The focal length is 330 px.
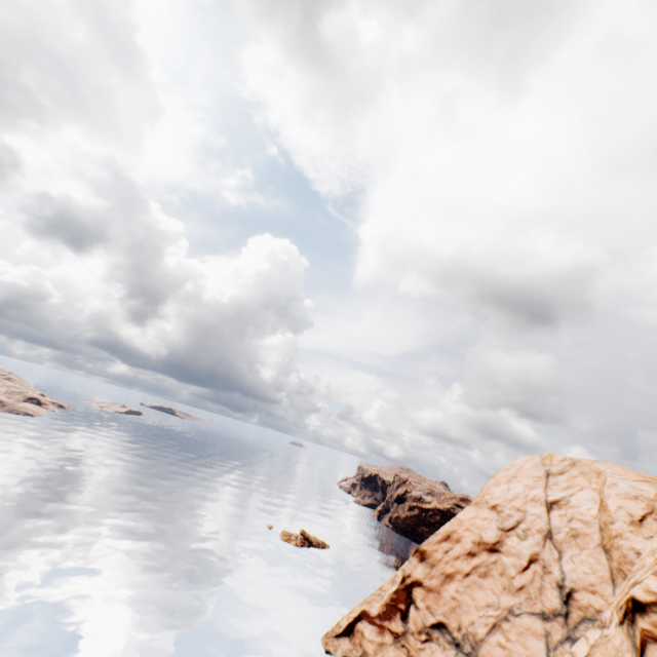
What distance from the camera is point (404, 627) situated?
38969 mm

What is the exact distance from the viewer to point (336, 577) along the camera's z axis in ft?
181

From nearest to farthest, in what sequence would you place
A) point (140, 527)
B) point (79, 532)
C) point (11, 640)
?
point (11, 640) → point (79, 532) → point (140, 527)

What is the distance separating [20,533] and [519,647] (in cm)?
5768

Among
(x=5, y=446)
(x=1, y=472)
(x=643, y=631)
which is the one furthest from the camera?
(x=5, y=446)

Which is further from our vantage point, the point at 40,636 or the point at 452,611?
the point at 452,611

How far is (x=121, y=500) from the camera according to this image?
202ft

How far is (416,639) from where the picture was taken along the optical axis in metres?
37.6

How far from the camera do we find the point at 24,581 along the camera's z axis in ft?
110

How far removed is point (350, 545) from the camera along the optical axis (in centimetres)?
7338

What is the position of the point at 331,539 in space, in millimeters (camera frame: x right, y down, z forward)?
(576, 47361, 73750)

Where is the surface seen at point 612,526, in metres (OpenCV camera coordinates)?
(25.18, 17.53, 29.14)

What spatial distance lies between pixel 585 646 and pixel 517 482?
27.1 m

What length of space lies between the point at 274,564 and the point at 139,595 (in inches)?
901

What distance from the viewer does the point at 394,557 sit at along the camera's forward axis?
7369 cm

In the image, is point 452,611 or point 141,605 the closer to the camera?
point 141,605

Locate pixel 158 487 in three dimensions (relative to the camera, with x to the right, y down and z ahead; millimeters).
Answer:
(-38886, 36301, 75188)

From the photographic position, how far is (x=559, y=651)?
2745cm

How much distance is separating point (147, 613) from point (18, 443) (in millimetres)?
68699

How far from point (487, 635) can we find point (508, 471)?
19.4m

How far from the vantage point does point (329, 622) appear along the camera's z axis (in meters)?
41.8

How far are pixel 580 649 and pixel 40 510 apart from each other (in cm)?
6524

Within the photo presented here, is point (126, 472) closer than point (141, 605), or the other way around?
point (141, 605)
